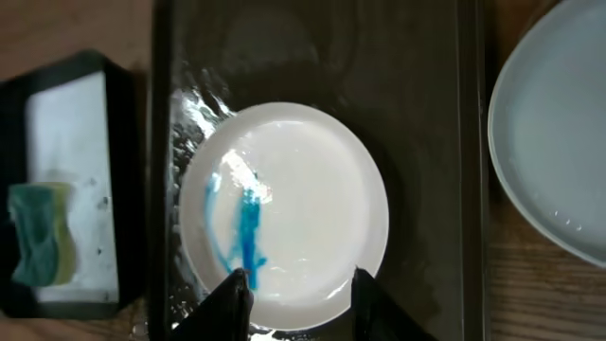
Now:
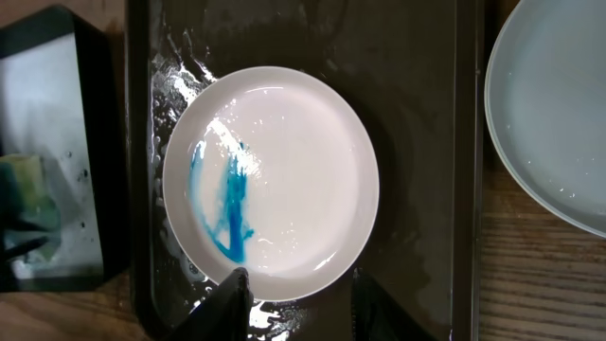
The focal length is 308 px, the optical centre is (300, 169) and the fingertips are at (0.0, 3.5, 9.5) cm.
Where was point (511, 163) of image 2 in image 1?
[516, 194]
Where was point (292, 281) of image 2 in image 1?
[303, 310]
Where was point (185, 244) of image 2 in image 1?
[198, 270]
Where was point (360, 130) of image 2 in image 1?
[369, 162]
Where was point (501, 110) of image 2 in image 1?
[504, 144]
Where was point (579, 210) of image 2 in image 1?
[586, 243]
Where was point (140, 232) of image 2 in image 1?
[156, 258]
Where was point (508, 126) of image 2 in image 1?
[512, 160]
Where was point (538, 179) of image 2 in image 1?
[543, 211]
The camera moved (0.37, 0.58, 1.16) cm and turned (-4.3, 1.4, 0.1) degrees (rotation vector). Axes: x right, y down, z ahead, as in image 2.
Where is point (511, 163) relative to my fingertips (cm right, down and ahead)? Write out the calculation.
In image 1: (516, 194)
Lens distortion: small
Without the rotation = (516, 194) rotated by (4.3, -1.4, -0.1) degrees = (504, 170)
Parallax in x = 504 - 511 = -7 px, too small to triangulate
Estimated depth ≈ 19.6 cm
Right of the camera ≈ 13.6 cm
Down from the camera ≈ -0.4 cm
Offset = (right, down, depth) - fingertips = (13.6, -0.4, 19.6) - (0.0, 3.5, 9.5) = (13.6, -3.9, 10.1) cm
Would closing now pinch that exact spot? no
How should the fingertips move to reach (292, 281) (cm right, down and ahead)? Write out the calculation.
In image 1: (303, 310)
Lens distortion: small
Without the rotation = (303, 310) rotated by (4.3, -1.4, -0.1) degrees = (296, 283)
Parallax in x = 296 - 292 = 4 px, too small to triangulate
Estimated depth ≈ 25.6 cm
Right of the camera = (x - centre x) * depth / focal length = (292 - 300) * 25.6 / 308 = -0.7 cm
Down from the camera = (y - centre y) * depth / focal length = (281 - 169) * 25.6 / 308 = 9.3 cm
Offset = (right, down, depth) - fingertips = (-0.7, 9.3, 25.6) - (0.0, 3.5, 9.5) = (-0.7, 5.8, 16.1) cm
Would closing now pinch that exact spot? no
